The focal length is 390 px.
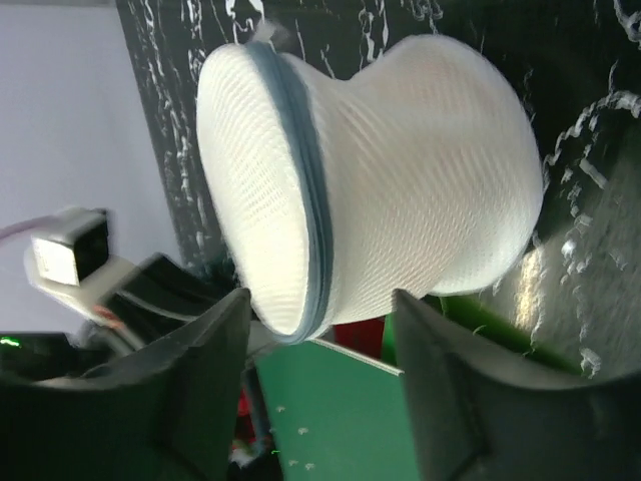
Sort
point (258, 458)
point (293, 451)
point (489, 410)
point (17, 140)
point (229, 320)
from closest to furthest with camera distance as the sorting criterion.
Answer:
point (489, 410) → point (229, 320) → point (293, 451) → point (17, 140) → point (258, 458)

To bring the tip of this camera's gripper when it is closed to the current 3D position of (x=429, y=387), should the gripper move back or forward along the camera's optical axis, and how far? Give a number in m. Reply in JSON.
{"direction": "back", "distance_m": 0.053}

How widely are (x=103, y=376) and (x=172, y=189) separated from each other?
25.92 inches

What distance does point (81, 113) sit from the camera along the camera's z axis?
2.056ft

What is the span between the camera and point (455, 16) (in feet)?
0.752

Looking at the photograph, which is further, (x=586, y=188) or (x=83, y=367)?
(x=83, y=367)

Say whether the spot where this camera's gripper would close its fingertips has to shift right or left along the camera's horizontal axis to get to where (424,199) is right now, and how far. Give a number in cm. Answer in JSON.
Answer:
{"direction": "right", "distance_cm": 4.4}

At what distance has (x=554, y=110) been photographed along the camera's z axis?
0.207 metres

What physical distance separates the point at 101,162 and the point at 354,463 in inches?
23.98

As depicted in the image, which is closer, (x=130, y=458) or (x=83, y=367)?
(x=130, y=458)

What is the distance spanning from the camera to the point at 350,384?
341 mm

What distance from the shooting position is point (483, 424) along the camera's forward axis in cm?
6.4

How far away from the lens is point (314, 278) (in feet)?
0.525

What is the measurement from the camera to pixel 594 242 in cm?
21.3

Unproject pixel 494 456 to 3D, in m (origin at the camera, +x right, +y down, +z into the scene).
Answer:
(0.028, 0.035, 0.063)

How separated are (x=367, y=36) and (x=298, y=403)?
34.4cm

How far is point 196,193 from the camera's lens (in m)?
0.607

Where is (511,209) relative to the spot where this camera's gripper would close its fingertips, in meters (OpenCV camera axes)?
(0.093, -0.036, 0.042)

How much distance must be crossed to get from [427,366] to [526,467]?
42 millimetres

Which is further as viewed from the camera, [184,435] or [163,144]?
[163,144]

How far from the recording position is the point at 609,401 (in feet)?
0.131

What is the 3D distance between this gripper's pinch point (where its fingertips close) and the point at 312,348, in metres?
0.223

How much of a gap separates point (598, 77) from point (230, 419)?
8.69 inches

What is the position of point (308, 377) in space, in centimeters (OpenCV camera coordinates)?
(-1.5, 12.8, 37.9)

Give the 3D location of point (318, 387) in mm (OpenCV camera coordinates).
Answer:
(-5, 136, 373)

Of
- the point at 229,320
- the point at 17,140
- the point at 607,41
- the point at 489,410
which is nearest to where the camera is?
the point at 489,410

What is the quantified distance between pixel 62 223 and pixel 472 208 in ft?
0.829
